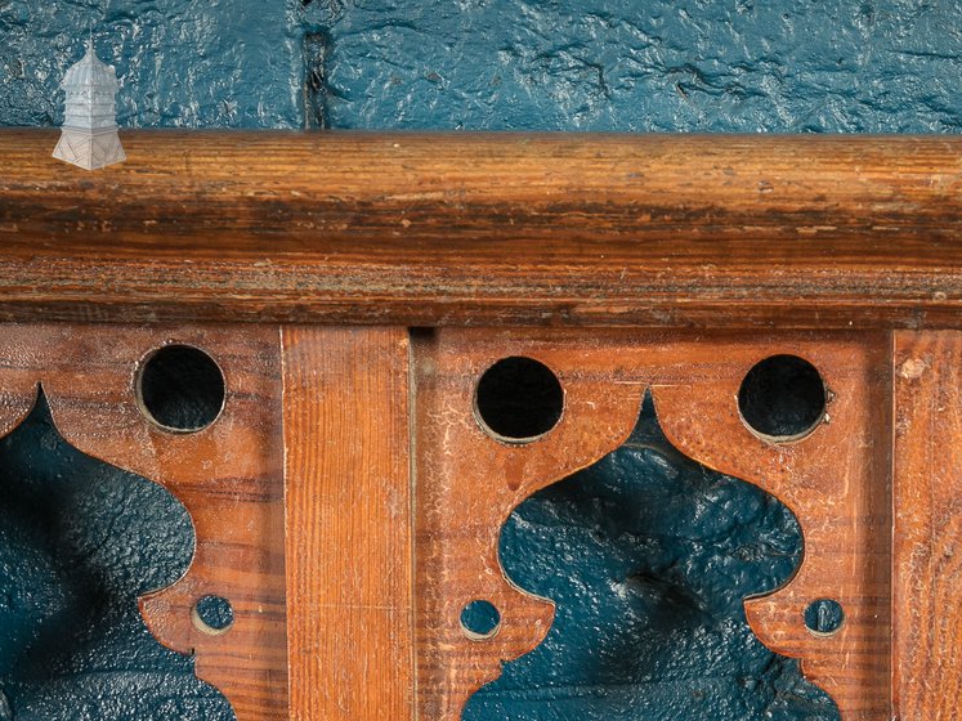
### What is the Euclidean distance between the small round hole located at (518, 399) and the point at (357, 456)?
~12.2 centimeters

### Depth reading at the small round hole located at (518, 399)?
~78.0 centimeters

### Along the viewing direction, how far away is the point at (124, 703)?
~82.2 centimeters

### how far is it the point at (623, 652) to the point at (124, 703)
~19.4 centimeters

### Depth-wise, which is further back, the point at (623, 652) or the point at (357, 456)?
The point at (623, 652)

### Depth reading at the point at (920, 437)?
~66.9 centimeters

